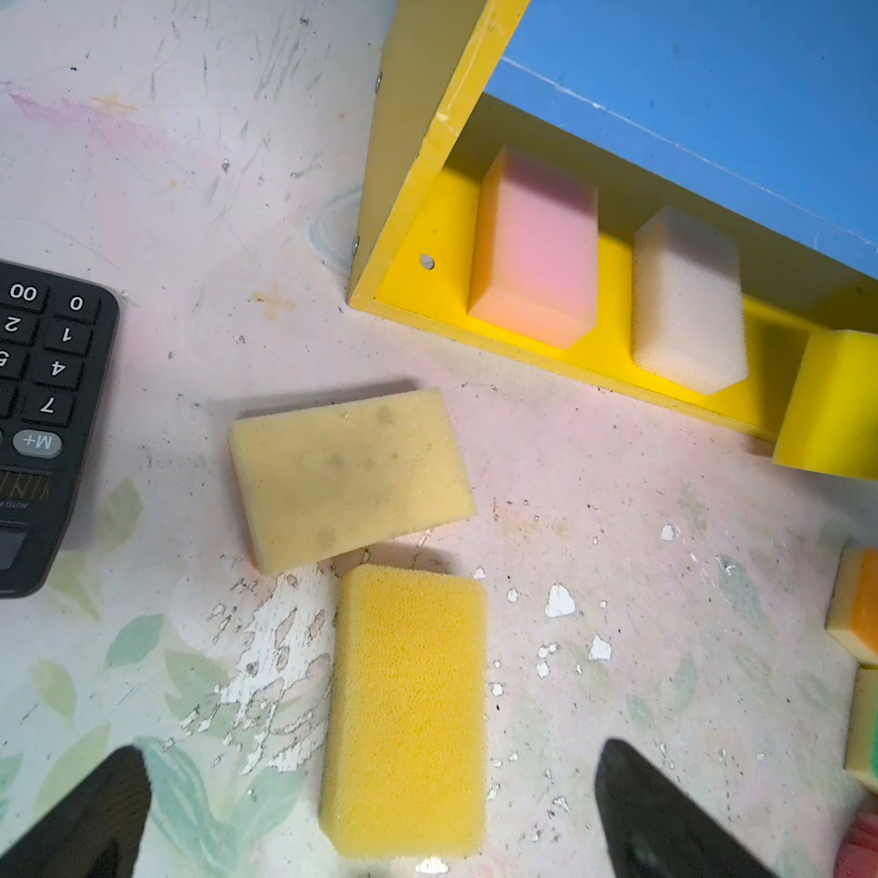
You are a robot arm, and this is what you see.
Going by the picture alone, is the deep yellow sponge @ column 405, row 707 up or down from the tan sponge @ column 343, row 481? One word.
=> down
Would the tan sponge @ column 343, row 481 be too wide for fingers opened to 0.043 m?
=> yes
